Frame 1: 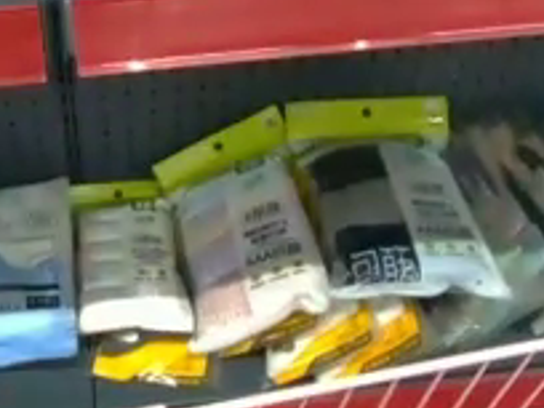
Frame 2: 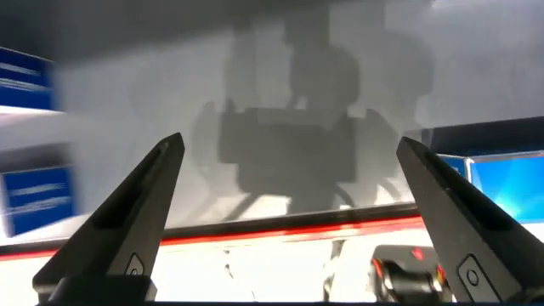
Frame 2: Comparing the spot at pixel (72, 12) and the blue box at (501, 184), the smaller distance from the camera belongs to the blue box at (501, 184).
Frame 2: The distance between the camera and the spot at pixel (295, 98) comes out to 7.3 inches.
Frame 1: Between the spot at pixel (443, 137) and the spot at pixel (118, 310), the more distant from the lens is the spot at pixel (443, 137).
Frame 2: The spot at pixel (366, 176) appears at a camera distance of 7.0 inches.
